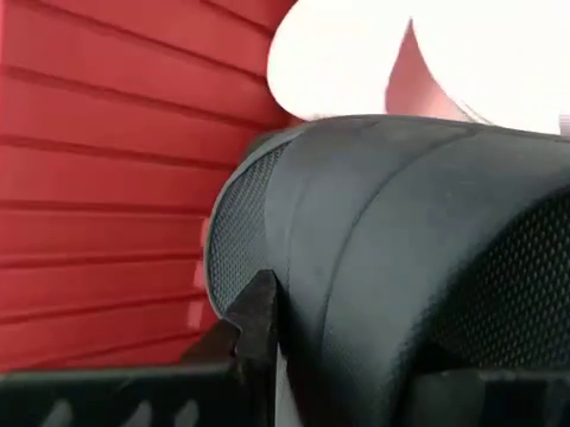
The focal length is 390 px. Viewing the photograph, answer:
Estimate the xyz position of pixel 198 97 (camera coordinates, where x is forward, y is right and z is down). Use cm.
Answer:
(24.0, -5.5, -7.3)

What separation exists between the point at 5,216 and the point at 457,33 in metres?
0.217

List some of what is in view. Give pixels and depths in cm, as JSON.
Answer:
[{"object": "black slide", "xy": [412, 261], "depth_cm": 6.5}]

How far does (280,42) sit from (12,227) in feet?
0.618

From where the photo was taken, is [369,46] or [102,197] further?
[102,197]

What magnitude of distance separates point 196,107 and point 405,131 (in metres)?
0.175

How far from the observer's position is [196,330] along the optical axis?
11.19 inches

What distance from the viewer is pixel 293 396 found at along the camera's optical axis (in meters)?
0.089

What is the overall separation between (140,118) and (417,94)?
14.8 centimetres

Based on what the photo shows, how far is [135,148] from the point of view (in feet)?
0.722

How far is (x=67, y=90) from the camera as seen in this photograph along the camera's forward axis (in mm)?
188

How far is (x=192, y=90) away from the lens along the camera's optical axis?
0.773 ft

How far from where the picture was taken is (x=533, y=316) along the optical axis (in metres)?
0.100

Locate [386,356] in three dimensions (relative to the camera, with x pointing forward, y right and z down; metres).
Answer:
(0.061, 0.016, 0.022)

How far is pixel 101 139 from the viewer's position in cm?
20.6

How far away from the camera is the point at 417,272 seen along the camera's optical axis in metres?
0.063

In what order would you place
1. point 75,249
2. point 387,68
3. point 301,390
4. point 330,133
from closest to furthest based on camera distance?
point 301,390 → point 330,133 → point 387,68 → point 75,249

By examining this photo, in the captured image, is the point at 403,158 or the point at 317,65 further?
the point at 317,65
